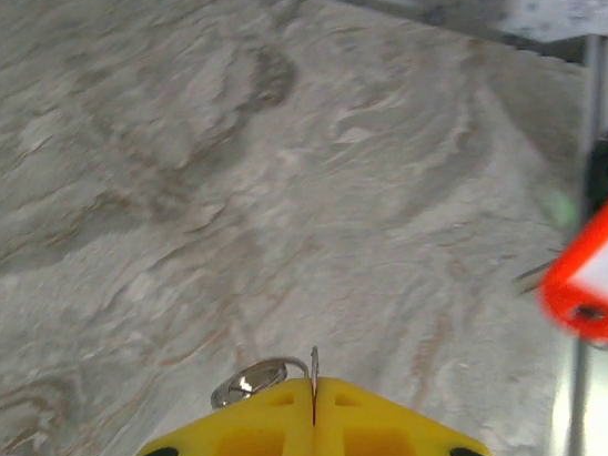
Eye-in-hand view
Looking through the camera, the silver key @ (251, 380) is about 0.28m away.
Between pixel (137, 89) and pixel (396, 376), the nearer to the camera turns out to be pixel (396, 376).
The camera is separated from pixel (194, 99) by 0.44m.
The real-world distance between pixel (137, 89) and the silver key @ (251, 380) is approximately 0.32m.
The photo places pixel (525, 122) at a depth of 0.44m.
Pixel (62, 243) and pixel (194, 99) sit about 0.19m from each other.
